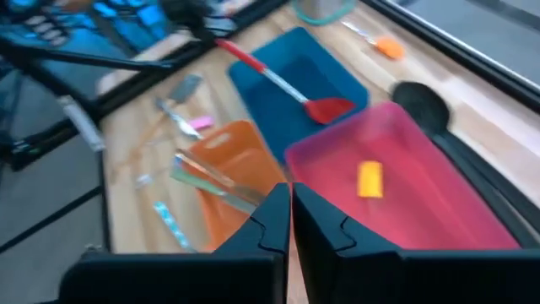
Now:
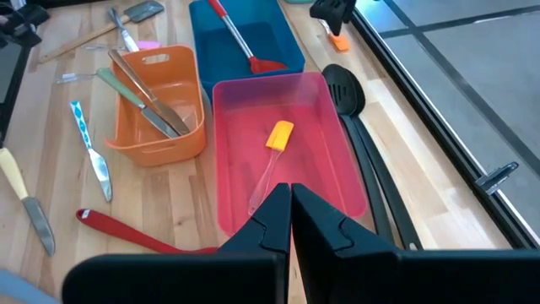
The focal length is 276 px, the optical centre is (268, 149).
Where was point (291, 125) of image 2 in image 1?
[378, 164]
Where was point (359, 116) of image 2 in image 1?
[449, 128]
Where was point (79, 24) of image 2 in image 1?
[135, 121]
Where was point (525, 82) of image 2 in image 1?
out of view
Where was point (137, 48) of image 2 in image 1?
[192, 130]
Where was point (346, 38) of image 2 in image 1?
[394, 42]
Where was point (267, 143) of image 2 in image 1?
[360, 193]
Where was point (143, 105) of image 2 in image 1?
[223, 193]
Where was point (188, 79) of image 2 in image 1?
[253, 147]
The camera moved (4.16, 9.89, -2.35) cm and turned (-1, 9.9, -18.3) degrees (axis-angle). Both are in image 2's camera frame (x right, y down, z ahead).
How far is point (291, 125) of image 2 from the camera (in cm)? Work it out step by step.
Same point in image 1: (378, 164)
Lens distortion: small
Corrected for the turn = (378, 164) rotated by (1, -9.9, 18.3) degrees = (318, 183)
Parallax in y = 183 - 125 = 58 px
Pixels from centre = 183 - 149 = 34 px
Depth = (focal length * move down - pixels from centre * move ahead) / parallax = (276 * 9.89 - 34 * (-2.35)) / 58 = (2729.64 - (-79.9)) / 58 = 2809.54 / 58 = 48.4 cm
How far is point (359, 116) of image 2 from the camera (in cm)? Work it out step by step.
Same point in image 1: (449, 128)
Lens distortion: small
Corrected for the turn = (449, 128) rotated by (1, -9.9, 18.3) degrees = (386, 171)
Parallax in y = 171 - 116 = 55 px
Pixels from centre = 171 - 149 = 22 px
Depth = (focal length * move down - pixels from centre * move ahead) / parallax = (276 * 9.89 - 22 * (-2.35)) / 55 = (2729.64 - (-51.7)) / 55 = 2781.34 / 55 = 50.6 cm
